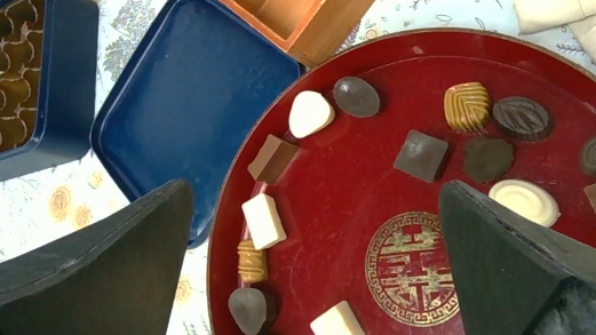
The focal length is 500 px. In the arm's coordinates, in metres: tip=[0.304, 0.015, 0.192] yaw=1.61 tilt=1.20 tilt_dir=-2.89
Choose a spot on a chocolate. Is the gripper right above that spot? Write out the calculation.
Chocolate: at (521, 116)
Going straight down, the gripper lands at: (460, 229)
Offset right in the image ≈ 0.043 m
Offset up in the image ≈ 0.062 m
Image right, in the arm's axes = (cos(yaw), sin(yaw)) = (cos(1.61), sin(1.61)) = (-0.039, 0.999)
Image up, in the arm's axes = (-sin(yaw), cos(yaw)) = (-0.999, -0.039)
Move = offset right × image right + offset up × image up = 0.043 × (-0.039, 0.999) + 0.062 × (-0.999, -0.039) = (-0.064, 0.041) m
New position = tip + move = (0.304, 0.015) + (-0.064, 0.041) = (0.240, 0.056) m
Distance to move = √((-0.064)² + 0.041²) = 0.076 m
Lined up (within 0.02 m)? 0.076 ≥ 0.02, so no
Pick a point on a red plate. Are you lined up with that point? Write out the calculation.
Red plate: at (358, 255)
Going straight down, the gripper lands at: (460, 229)
Offset right in the image ≈ -0.069 m
Offset up in the image ≈ -0.014 m
Image right, in the arm's axes = (cos(yaw), sin(yaw)) = (cos(1.61), sin(1.61)) = (-0.039, 0.999)
Image up, in the arm's axes = (-sin(yaw), cos(yaw)) = (-0.999, -0.039)
Move = offset right × image right + offset up × image up = -0.069 × (-0.039, 0.999) + (-0.014) × (-0.999, -0.039) = (0.017, -0.068) m
New position = tip + move = (0.304, 0.015) + (0.017, -0.068) = (0.321, -0.053) m
Distance to move = √(0.017² + (-0.068)²) = 0.070 m
Lined up (within 0.02 m)? 0.070 ≥ 0.02, so no
